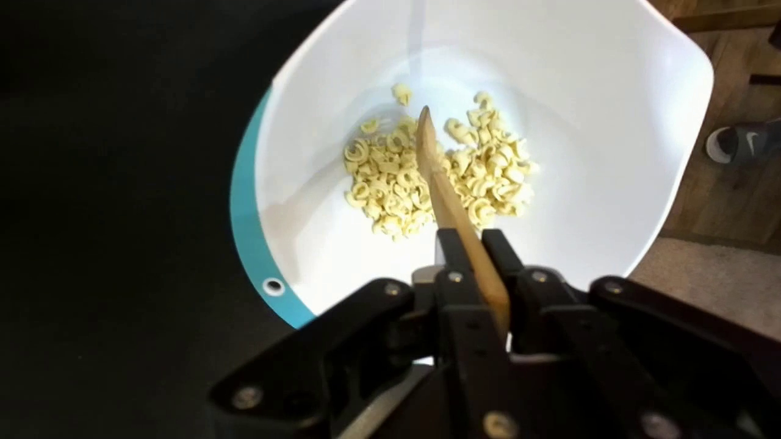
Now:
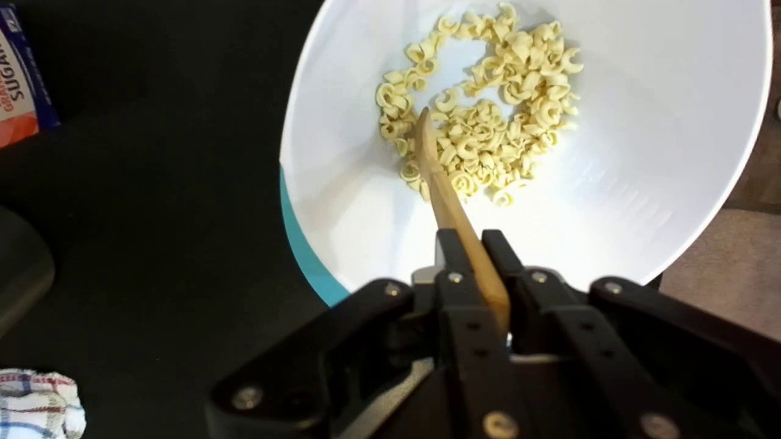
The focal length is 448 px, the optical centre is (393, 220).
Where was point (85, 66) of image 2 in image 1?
[19, 44]
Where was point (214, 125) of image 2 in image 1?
[153, 113]
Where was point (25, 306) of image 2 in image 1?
out of view
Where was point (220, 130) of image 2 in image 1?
[159, 119]
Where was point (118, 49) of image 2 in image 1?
[55, 29]
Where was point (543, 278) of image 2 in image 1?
on the gripper
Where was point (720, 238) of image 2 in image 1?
[658, 266]
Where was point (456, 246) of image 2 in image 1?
on the gripper
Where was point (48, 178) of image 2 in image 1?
out of view
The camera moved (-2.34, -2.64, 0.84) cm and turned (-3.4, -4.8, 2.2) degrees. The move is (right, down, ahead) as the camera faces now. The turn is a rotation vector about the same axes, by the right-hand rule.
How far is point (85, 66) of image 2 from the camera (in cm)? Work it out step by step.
In image 1: (19, 44)
Lens distortion: small
With the camera's turn undone = (19, 44) rotated by (3.4, 4.8, -2.2) degrees = (64, 38)
Parallax in y = 38 − 66 = -28 px
Pixels from centre = 38 − 220 = -182 px
Depth = (focal length × move down − pixels from centre × move ahead) / parallax = (448 × (-2.64) − (-182) × 0.84) / (-28) = (-1182.72 − (-152.88)) / (-28) = -1029.84 / (-28) = 36.8 cm
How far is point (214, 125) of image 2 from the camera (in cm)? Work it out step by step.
In image 1: (153, 113)
Lens distortion: small
With the camera's turn undone = (153, 113) rotated by (3.4, 4.8, -2.2) degrees = (192, 98)
Parallax in y = 98 − 125 = -27 px
Pixels from centre = 98 − 220 = -122 px
Depth = (focal length × move down − pixels from centre × move ahead) / parallax = (448 × (-2.64) − (-122) × 0.84) / (-27) = (-1182.72 − (-102.48)) / (-27) = -1080.24 / (-27) = 40.0 cm
